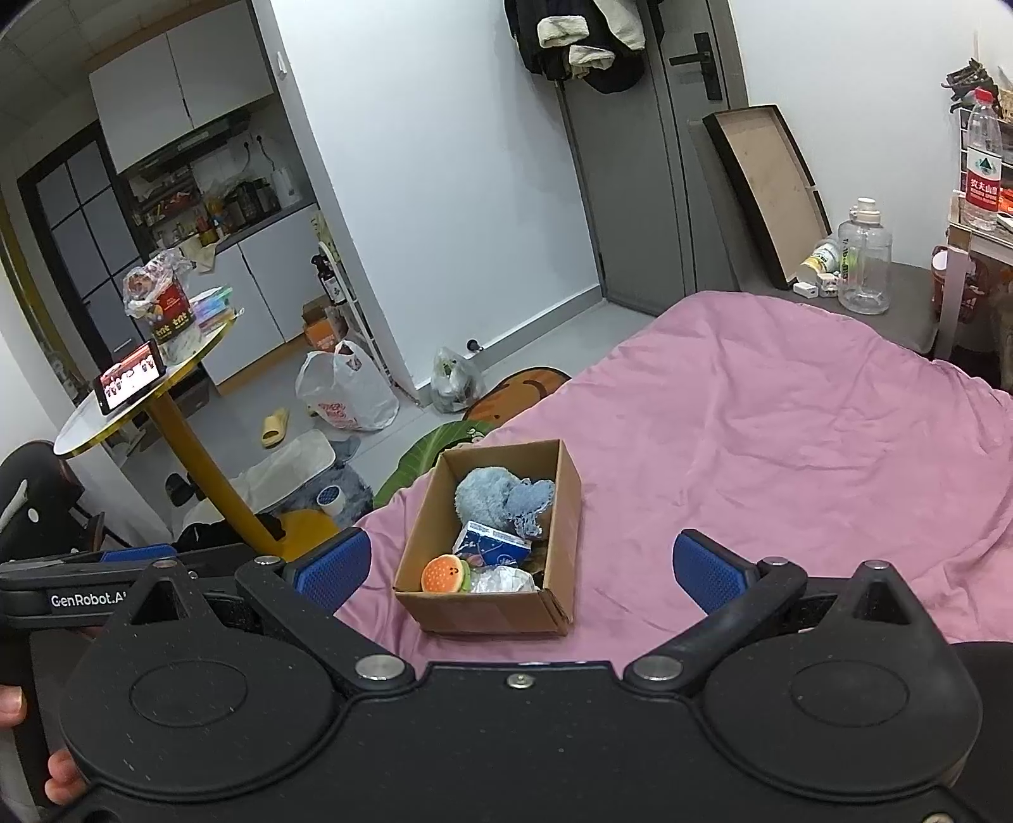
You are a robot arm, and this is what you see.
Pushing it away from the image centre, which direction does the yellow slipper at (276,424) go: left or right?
left
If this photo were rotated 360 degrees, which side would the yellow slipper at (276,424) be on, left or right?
left
